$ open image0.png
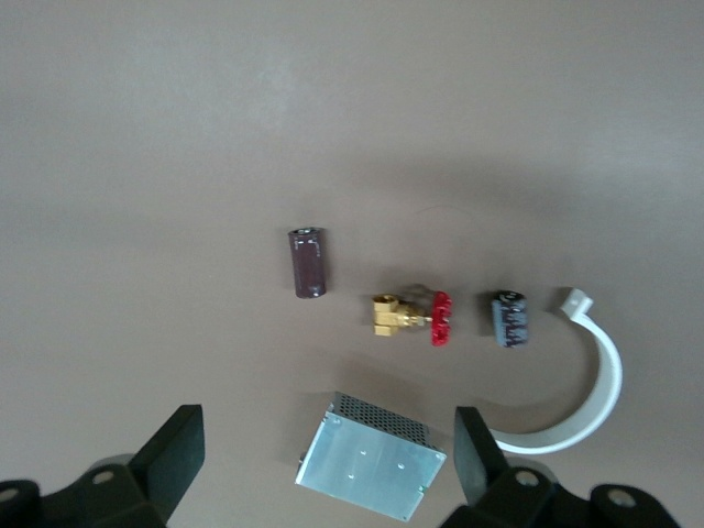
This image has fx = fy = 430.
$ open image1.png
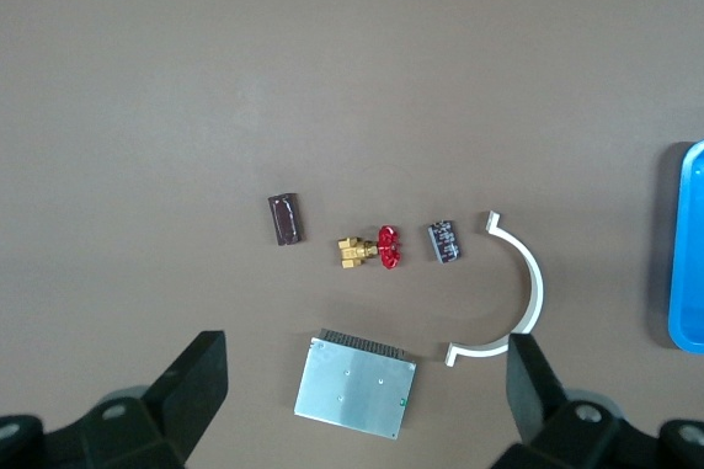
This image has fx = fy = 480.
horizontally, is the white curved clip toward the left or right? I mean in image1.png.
right

